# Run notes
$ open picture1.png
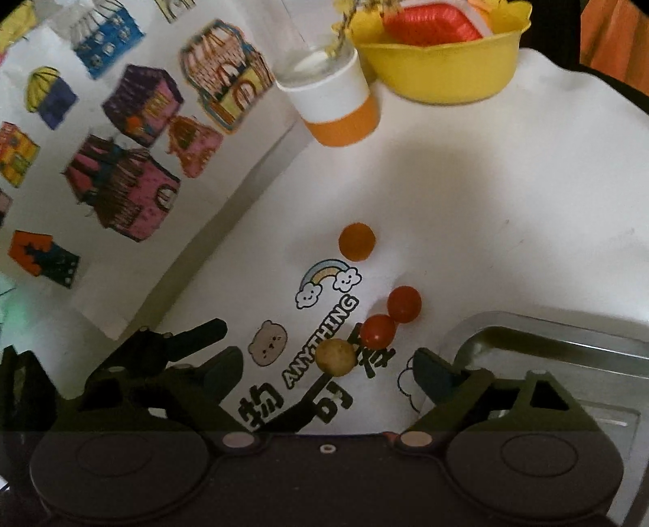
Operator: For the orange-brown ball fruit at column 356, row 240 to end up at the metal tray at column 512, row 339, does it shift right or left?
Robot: right
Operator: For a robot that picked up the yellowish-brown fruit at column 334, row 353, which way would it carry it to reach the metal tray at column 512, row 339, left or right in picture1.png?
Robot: right
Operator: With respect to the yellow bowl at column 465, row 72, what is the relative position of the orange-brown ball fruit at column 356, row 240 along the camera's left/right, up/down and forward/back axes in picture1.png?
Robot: left 10 centimeters, down 16 centimeters and forward 2 centimeters
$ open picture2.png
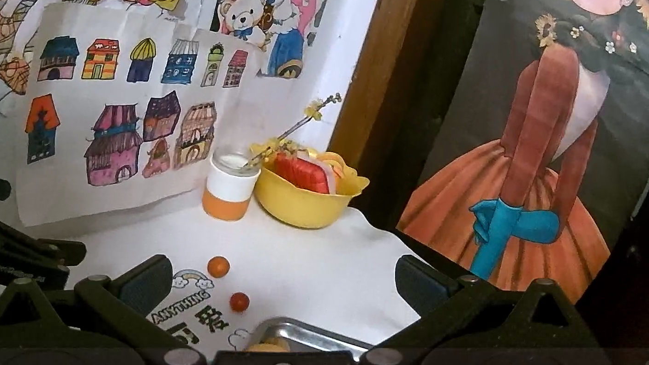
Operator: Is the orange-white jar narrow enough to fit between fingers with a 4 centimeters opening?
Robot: no
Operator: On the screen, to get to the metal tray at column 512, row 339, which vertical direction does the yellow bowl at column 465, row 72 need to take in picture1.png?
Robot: down
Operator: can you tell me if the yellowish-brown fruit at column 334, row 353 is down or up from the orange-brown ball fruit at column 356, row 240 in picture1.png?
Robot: down
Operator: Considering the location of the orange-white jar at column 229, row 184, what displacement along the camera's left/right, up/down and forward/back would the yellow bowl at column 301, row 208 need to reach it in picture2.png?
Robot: left 11 centimeters, up 4 centimeters and back 4 centimeters
